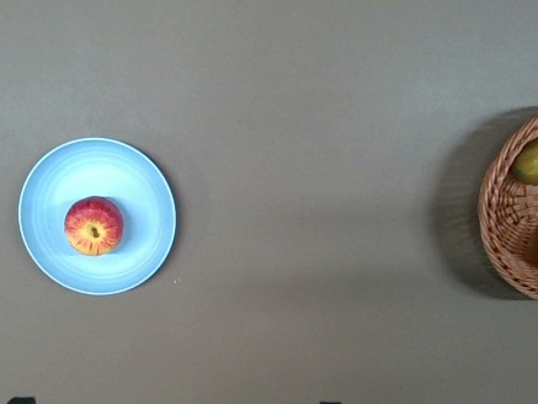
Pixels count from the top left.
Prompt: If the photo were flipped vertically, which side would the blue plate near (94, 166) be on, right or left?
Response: Left.

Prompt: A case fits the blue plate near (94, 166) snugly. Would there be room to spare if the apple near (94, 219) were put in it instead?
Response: Yes.

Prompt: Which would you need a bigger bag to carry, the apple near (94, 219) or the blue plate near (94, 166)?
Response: The blue plate.

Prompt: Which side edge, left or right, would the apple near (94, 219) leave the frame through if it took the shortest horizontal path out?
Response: Left.

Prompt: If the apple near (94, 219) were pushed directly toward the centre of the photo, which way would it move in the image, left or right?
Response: Right.

